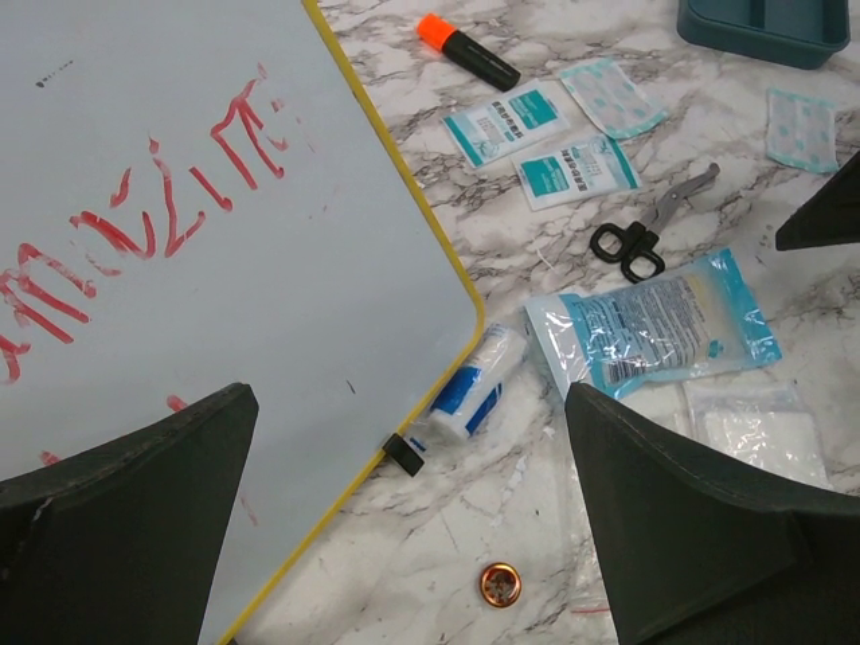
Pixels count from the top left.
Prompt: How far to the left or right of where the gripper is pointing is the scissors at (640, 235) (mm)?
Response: Right 173 millimeters.

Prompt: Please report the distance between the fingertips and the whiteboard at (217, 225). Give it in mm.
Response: ~137 millimeters.

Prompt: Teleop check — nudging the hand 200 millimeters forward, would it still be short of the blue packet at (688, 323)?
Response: No.

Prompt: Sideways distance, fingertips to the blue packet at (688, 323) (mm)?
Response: Right 192 millimeters.

